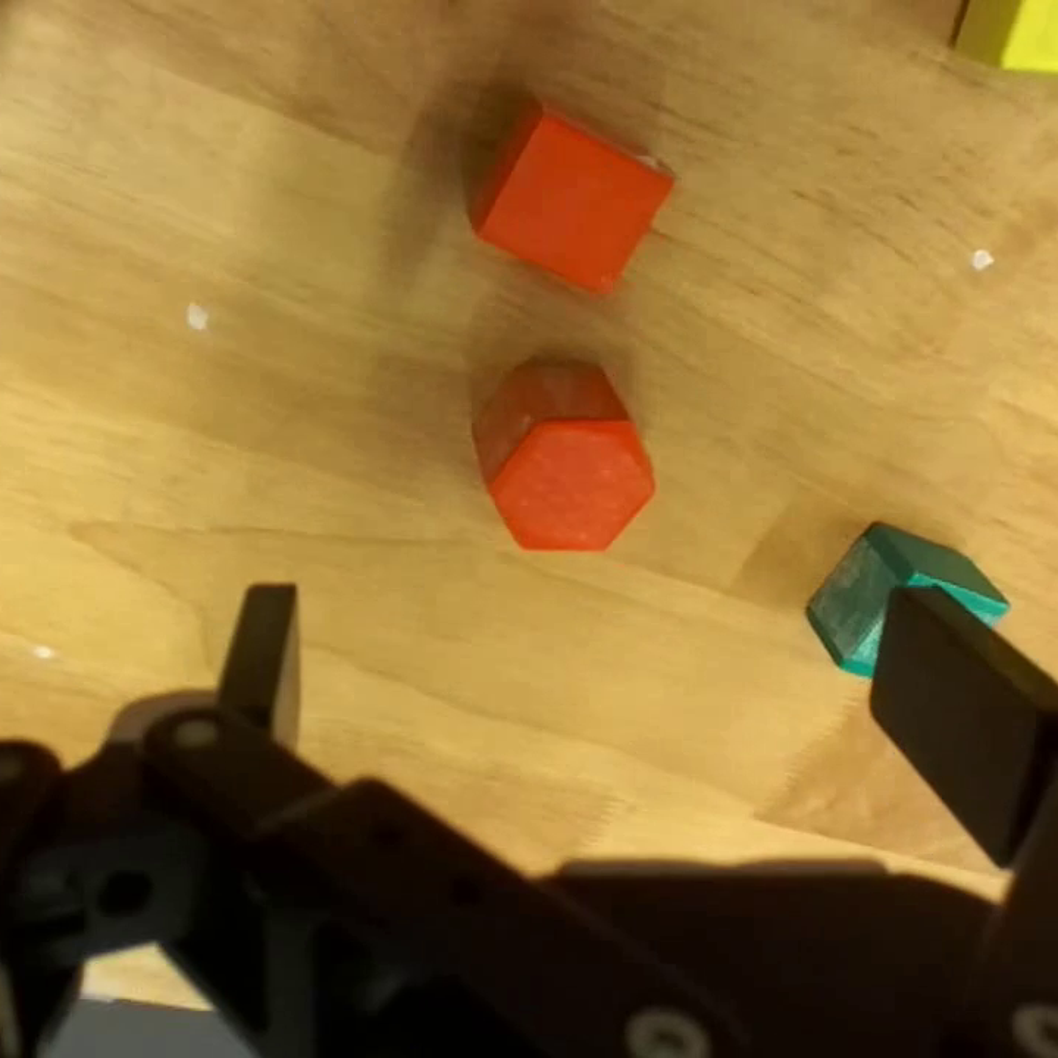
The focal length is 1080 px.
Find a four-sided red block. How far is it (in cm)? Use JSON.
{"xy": [579, 202], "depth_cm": 21.7}
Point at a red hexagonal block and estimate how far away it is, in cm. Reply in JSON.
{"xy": [569, 472], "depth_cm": 23.7}
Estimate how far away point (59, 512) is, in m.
0.27
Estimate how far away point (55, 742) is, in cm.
30.8
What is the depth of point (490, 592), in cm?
29.2
